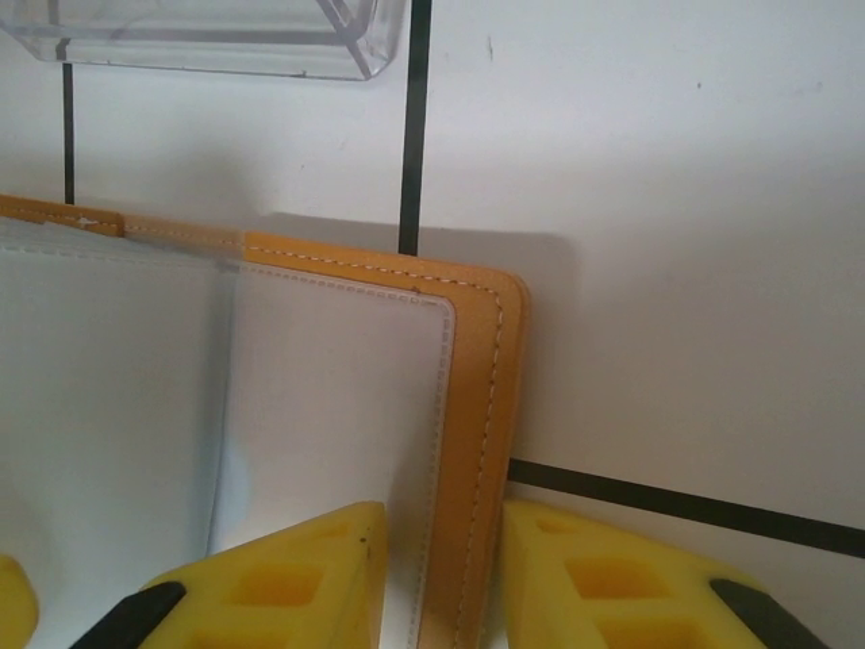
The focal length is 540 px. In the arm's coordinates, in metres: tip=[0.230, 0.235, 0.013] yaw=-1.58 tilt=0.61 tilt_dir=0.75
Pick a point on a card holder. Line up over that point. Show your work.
Card holder: pixel (373, 364)
Spot straight below the gripper: (443, 527)
Gap right in the image ≈ -0.011 m
Gap up in the image ≈ 0.028 m
Image right, in the arm's axes = (cos(yaw), sin(yaw)) = (cos(-1.58), sin(-1.58)) = (-0.009, -1.000)
Image up, in the arm's axes = (-sin(yaw), cos(yaw)) = (1.000, -0.009)
Move = gap right · image right + gap up · image up = -0.011 · (-0.009, -1.000) + 0.028 · (1.000, -0.009) = (0.028, 0.011) m
New position = tip + move = (0.230, 0.235) + (0.028, 0.011) = (0.258, 0.246) m
Length of the move = √(0.028² + 0.011²) = 0.030 m
Lined up before the move (within 0.02 m)? 0.030 ≥ 0.02, so no
